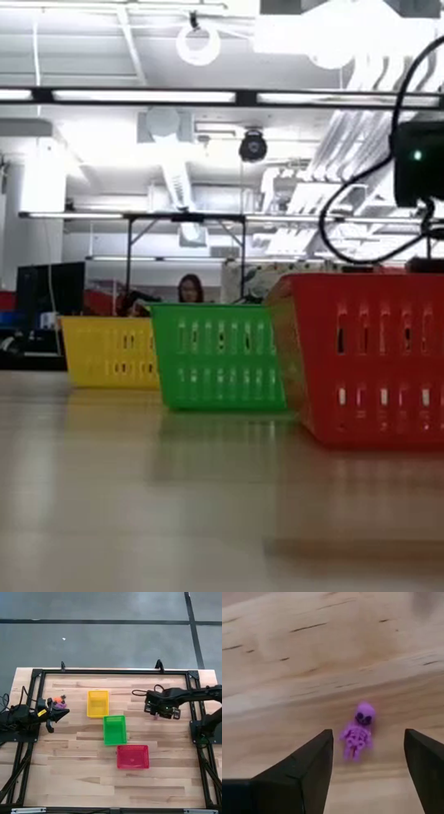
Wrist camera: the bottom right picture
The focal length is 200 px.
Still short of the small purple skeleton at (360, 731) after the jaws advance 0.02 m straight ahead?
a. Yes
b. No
b
